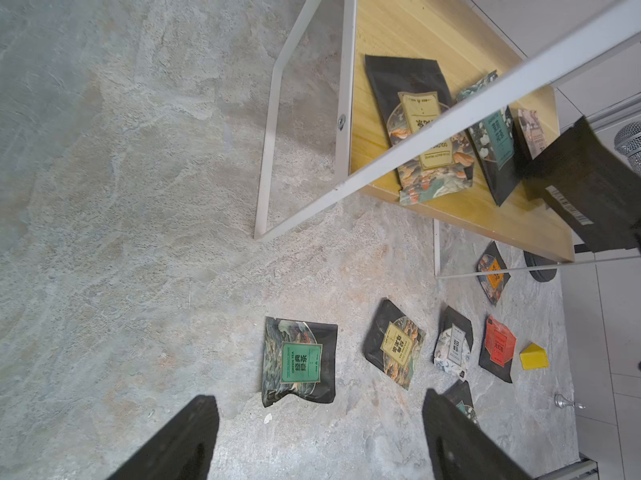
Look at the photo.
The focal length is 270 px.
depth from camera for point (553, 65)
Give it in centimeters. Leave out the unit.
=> 7.4
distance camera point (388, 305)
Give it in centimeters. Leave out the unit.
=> 34.2
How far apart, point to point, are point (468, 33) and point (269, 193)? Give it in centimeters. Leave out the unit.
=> 22.3
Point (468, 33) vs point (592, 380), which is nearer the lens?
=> point (468, 33)
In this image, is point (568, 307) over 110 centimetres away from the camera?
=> No
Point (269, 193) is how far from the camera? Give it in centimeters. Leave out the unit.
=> 29.4
